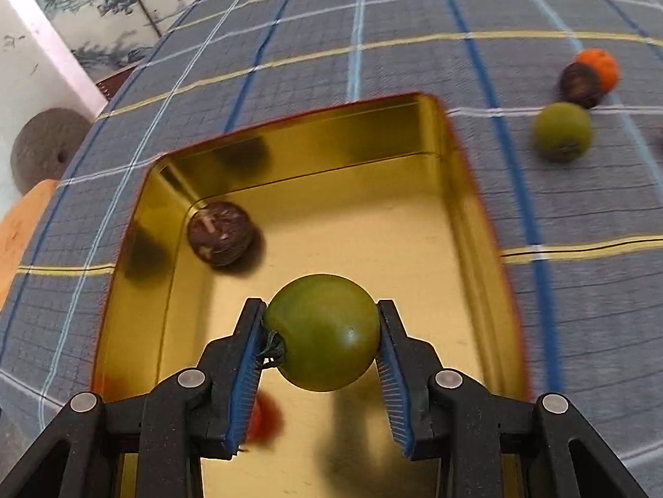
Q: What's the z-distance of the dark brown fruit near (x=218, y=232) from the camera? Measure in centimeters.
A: 19.6 cm
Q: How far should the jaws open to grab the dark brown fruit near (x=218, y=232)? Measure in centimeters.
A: 3.7 cm
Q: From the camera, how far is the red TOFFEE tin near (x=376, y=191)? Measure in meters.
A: 0.208 m
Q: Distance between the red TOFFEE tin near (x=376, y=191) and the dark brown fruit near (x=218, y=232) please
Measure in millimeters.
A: 92 mm
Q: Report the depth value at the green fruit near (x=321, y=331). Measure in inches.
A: 3.8 in
